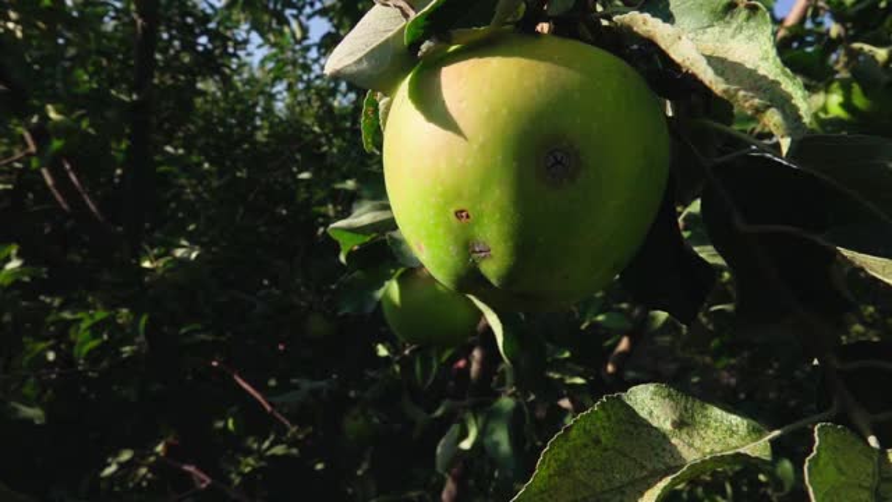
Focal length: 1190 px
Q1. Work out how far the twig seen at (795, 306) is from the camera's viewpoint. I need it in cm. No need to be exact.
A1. About 38 cm.

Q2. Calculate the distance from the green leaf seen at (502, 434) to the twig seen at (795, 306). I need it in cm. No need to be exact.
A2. About 29 cm apart.

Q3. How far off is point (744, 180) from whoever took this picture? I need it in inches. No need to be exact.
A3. Point (744, 180) sits about 15 in away.

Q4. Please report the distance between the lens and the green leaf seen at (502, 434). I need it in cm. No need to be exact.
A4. Looks like 64 cm.

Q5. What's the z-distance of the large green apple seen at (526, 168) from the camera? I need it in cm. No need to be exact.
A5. Close to 32 cm.

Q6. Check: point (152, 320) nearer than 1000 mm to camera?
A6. Yes

